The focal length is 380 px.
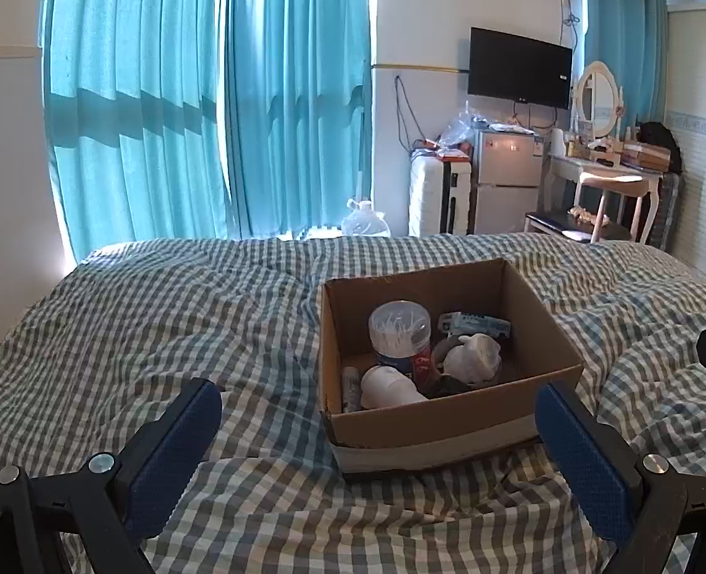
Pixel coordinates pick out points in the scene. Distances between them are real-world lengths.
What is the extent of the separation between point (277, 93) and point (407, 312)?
2174 mm

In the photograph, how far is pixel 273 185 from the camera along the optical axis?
2.385 m

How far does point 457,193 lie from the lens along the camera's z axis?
76.03 inches

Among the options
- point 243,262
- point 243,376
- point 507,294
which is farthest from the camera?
point 243,262

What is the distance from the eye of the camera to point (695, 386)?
0.925 ft

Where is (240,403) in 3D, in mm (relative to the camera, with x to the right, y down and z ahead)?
(-108, 110, 342)

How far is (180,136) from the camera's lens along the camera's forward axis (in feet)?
4.914

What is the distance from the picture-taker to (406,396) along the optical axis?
0.340 m

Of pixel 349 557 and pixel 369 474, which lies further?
pixel 369 474

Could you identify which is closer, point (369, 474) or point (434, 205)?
point (369, 474)

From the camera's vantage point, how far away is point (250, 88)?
6.781 ft

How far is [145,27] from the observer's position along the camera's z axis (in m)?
1.034

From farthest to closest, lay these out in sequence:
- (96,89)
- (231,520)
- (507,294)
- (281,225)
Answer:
1. (281,225)
2. (96,89)
3. (507,294)
4. (231,520)

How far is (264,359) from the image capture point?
0.430 m

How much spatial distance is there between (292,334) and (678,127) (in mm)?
3078

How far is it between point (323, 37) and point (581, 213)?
1802 millimetres

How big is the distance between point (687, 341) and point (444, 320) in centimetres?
32.6

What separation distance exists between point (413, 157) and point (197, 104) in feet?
4.037

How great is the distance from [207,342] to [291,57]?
2.173 metres

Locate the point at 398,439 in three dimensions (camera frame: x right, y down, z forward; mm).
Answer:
(34, 120, 281)

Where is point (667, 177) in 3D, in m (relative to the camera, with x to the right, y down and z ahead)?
(2.099, -0.727, 1.852)

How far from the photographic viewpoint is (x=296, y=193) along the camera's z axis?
2.419 m

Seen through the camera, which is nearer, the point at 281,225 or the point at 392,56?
the point at 392,56
